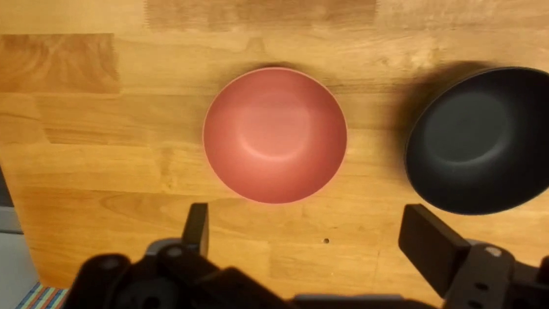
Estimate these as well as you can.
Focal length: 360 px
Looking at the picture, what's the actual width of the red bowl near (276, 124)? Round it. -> 17 centimetres.
